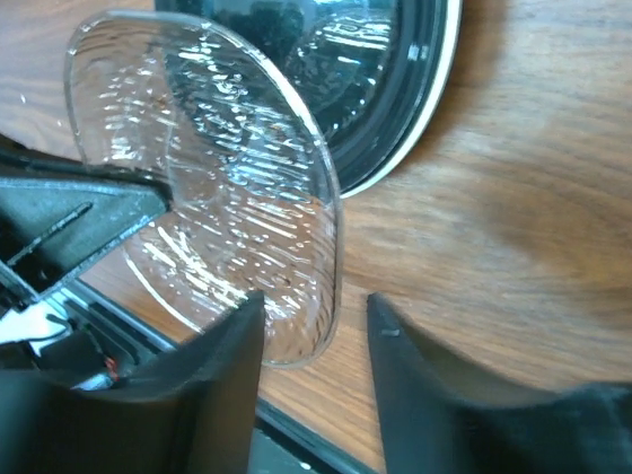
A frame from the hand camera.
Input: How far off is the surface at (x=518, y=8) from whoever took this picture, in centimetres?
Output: The camera is 13.5 cm from the surface at (x=518, y=8).
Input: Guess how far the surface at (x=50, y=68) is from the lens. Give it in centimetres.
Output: I'd say 39.3 cm.
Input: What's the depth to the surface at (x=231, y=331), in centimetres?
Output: Looks like 10.3 cm.
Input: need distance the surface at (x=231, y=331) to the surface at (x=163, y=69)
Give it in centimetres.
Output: The distance is about 11.8 cm.
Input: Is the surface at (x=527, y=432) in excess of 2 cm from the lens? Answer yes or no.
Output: Yes.
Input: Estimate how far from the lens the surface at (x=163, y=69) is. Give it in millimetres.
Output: Around 172 mm.
